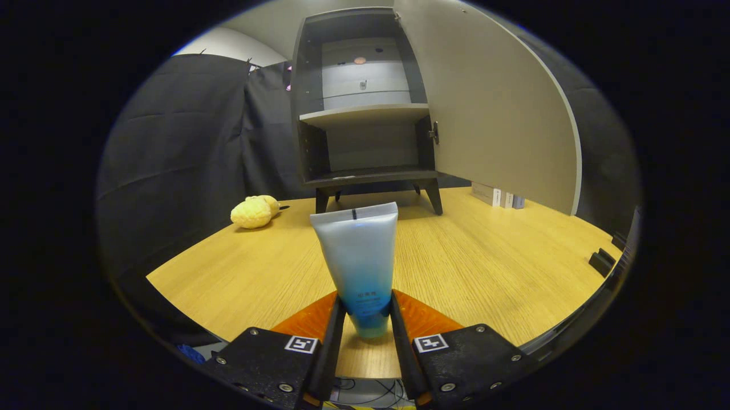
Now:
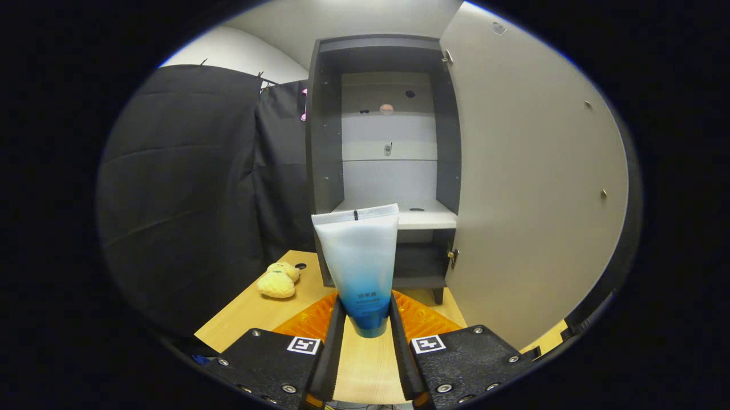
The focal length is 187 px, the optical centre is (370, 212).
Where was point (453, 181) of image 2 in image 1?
[422, 89]
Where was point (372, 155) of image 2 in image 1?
[349, 91]
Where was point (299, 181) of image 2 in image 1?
[284, 136]
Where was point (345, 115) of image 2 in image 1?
[325, 67]
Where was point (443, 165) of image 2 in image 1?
[414, 88]
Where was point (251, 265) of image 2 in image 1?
hidden
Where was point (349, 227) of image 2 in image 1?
moved
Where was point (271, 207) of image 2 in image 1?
[258, 165]
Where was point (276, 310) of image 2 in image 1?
[247, 237]
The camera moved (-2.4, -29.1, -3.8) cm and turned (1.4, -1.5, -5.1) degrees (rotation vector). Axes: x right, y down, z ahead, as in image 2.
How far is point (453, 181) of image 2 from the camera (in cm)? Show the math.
Match in image 1: (422, 89)
Lens distortion: too large to triangulate
Estimated depth ≈ 46.2 cm
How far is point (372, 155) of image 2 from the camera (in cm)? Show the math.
Match in image 1: (349, 91)
Lens distortion: too large to triangulate
Estimated depth ≈ 62.5 cm
